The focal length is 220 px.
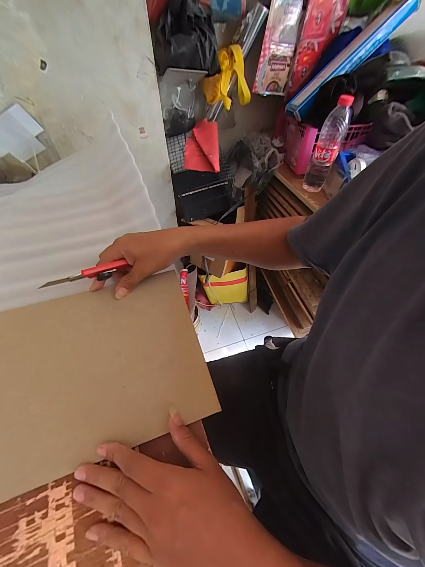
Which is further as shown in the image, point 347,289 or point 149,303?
point 149,303

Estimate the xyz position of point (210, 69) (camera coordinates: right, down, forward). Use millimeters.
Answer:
(-5, -547, 566)

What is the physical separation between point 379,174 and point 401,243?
83 mm

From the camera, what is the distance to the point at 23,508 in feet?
0.772

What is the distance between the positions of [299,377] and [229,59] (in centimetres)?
83.9

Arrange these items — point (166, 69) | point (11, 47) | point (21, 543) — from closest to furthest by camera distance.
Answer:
point (21, 543) < point (11, 47) < point (166, 69)

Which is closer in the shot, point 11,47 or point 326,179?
point 11,47

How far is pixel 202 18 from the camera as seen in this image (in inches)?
21.29

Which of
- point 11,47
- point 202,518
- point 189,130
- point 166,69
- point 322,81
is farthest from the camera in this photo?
point 189,130

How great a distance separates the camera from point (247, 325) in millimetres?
1297

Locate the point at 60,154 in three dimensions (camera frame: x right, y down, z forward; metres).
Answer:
(-0.407, -0.344, 0.591)

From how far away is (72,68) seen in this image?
18.89 inches

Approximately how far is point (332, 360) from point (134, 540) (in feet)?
0.900

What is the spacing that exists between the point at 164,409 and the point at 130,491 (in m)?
0.079

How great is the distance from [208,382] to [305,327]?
78.5 cm

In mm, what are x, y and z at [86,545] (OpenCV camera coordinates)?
(-128, 265, 224)

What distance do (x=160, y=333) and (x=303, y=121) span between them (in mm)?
714

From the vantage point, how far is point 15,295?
0.356 m

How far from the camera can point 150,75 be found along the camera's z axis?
0.527 meters

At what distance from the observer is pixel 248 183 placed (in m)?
0.801

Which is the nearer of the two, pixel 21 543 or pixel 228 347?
pixel 21 543

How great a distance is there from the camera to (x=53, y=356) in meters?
0.307

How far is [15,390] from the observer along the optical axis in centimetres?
28.2
